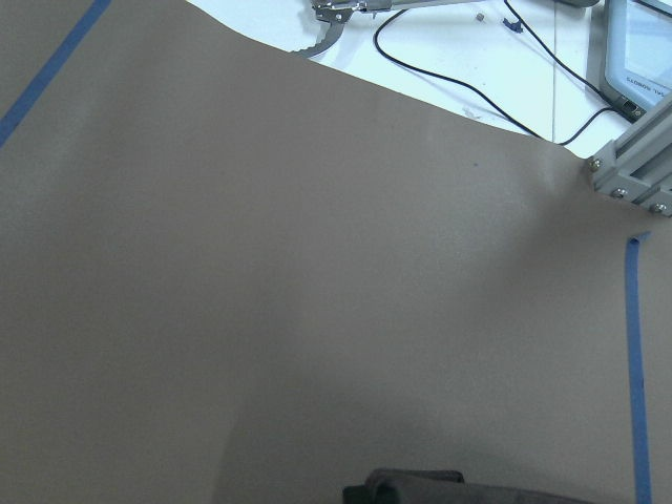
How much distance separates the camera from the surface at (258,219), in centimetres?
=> 28.6 cm.
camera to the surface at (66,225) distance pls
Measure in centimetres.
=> 25.8 cm.
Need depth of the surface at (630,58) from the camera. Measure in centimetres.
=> 60.7 cm.
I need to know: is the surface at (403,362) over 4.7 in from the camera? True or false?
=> True.
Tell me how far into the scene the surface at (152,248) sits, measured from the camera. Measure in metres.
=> 0.263 m.
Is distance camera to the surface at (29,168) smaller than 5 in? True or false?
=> False.
